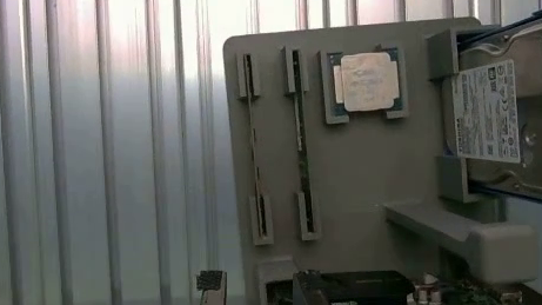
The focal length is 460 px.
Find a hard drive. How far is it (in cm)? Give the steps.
Position in the image: (520, 97)
Edge pixels: (523, 196), (527, 22)
Apparent size = sqrt((527 - 523)^2 + (196 - 22)^2) = 174 px
Real size: about 10.2 cm
Distance from the camera = focal length * real size / apparent size = 460 * 10.2 / 174 = 27.0 cm
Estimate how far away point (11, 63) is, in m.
0.365
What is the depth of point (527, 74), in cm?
25.9
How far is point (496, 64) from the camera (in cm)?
28.6
